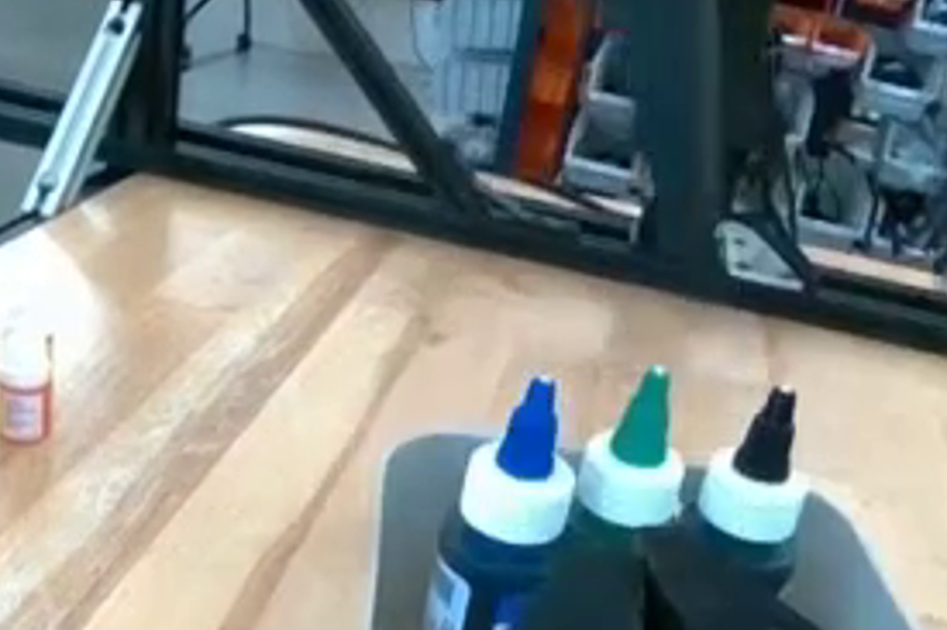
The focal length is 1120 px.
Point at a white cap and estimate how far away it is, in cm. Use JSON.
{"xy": [745, 507], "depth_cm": 29.7}
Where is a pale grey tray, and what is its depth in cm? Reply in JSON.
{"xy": [838, 593], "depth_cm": 31.6}
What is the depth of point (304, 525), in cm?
41.5
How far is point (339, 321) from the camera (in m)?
0.58
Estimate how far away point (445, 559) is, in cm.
27.6
